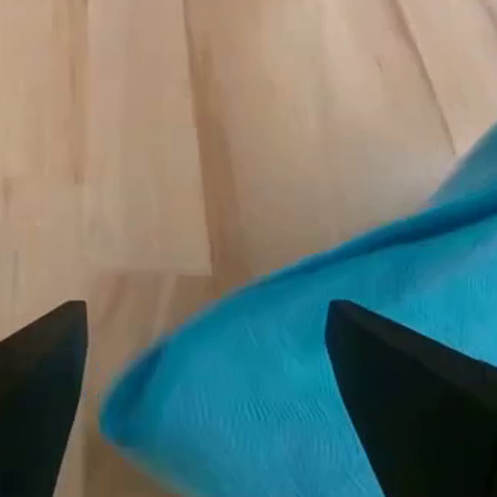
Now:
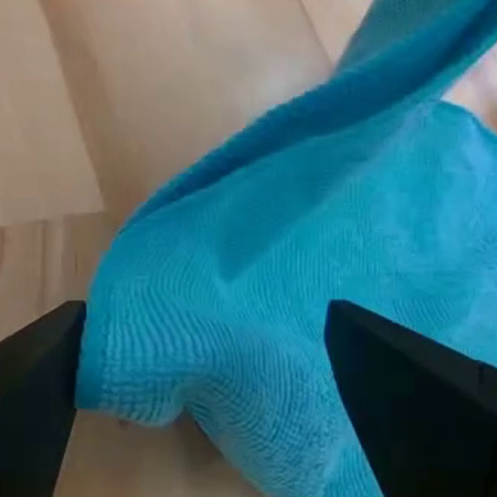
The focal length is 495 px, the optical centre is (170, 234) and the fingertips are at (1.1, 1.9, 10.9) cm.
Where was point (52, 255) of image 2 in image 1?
[158, 307]
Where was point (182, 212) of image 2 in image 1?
[272, 292]
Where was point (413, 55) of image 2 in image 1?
out of view
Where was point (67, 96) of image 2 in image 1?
[199, 175]
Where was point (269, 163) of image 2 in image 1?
[360, 261]
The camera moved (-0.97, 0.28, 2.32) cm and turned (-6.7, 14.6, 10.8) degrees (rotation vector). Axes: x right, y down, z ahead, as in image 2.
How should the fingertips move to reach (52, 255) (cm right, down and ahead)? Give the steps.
In image 1: (158, 307)
Lens distortion: small
Without the rotation = (158, 307) rotated by (6.7, -14.6, -10.8) degrees = (39, 263)
Disparity in x = 39 - 52 = -13 px
Pixels from centre = 39 - 170 = -131 px
Depth = (focal length · move right - pixels from centre · move ahead) / disparity = (495 · (-0.97) - (-131) · 2.32) / (-13) = (-480.15 - (-303.92)) / (-13) = -176.23 / (-13) = 13.6 cm
Right of the camera = (x - centre x) · depth / focal length = (52 - 170) · 13.6 / 495 = -3.2 cm
Down from the camera = (y - centre y) · depth / focal length = (255 - 234) · 13.6 / 495 = 0.6 cm
From the fingertips = (right, down, depth) - fingertips = (-3.2, 0.6, 13.6) - (1.1, 1.9, 10.9) = (-4.3, -1.3, 2.7) cm
Between the fingers? no
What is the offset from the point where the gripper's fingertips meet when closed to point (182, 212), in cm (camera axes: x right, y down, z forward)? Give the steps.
In image 1: (272, 292)
Lens distortion: small
Without the rotation = (272, 292) rotated by (6.7, -14.6, -10.8) degrees = (148, 225)
Disparity in x = 148 - 182 = -34 px
Pixels from centre = 148 - 170 = -22 px
Depth = (focal length · move right - pixels from centre · move ahead) / disparity = (495 · (-0.97) - (-22) · 2.32) / (-34) = (-480.15 - (-51.04)) / (-34) = -429.11 / (-34) = 12.6 cm
Right of the camera = (x - centre x) · depth / focal length = (182 - 170) · 12.6 / 495 = 0.3 cm
Down from the camera = (y - centre y) · depth / focal length = (212 - 234) · 12.6 / 495 = -0.6 cm
From the fingertips = (right, down, depth) - fingertips = (0.3, -0.6, 12.6) - (1.1, 1.9, 10.9) = (-0.8, -2.5, 1.7) cm
Between the fingers? no
